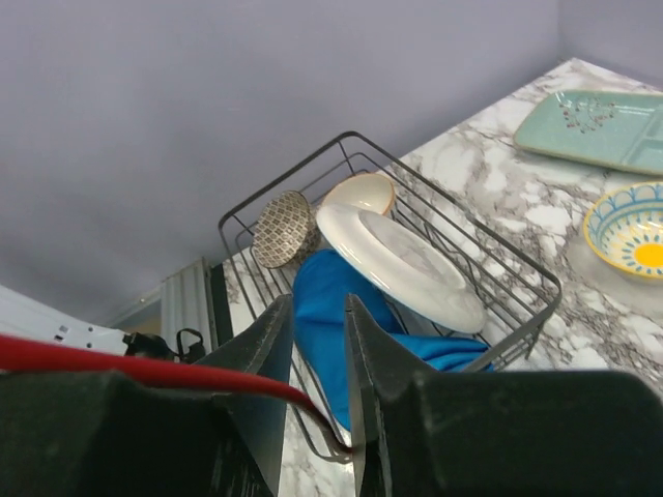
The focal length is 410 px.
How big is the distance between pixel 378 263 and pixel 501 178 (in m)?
0.33

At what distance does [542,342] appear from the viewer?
41.8 cm

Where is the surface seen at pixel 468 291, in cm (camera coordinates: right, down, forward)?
(13.8, 4.2, 41.8)

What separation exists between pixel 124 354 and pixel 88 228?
30.2 centimetres

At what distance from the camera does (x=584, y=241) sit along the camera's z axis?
1.535ft

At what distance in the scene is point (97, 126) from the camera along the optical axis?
56.3 centimetres

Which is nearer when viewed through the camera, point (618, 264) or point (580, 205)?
point (618, 264)

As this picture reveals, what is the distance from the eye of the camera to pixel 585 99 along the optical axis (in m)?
0.58

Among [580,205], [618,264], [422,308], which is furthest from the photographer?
[580,205]

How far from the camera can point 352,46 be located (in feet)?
1.97

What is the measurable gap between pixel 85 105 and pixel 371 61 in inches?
16.21

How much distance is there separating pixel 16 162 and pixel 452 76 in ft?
2.21

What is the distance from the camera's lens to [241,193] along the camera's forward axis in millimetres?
696

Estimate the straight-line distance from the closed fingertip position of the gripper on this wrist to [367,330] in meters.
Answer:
0.05

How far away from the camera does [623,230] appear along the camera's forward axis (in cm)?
44.0

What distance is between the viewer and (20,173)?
0.57 m

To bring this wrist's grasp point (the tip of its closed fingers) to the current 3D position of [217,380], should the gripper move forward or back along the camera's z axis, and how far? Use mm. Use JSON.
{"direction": "back", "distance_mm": 82}

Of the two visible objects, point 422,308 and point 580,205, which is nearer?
point 422,308

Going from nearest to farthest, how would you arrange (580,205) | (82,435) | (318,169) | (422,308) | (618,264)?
(82,435)
(422,308)
(618,264)
(580,205)
(318,169)

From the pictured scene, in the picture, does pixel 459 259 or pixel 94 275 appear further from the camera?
pixel 94 275

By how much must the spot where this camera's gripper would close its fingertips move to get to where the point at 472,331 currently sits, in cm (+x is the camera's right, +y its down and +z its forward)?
(13.3, 5.4, 22.1)

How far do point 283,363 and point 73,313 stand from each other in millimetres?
777

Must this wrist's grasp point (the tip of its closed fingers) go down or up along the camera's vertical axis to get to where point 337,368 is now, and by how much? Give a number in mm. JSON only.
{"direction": "down", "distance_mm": 90}

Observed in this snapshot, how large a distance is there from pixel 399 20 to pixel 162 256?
0.55 metres

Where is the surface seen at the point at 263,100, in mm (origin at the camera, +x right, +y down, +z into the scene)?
(-106, -226, 611)

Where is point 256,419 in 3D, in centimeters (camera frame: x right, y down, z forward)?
(-1.6, 3.5, 8.4)

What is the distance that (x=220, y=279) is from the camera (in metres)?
0.71
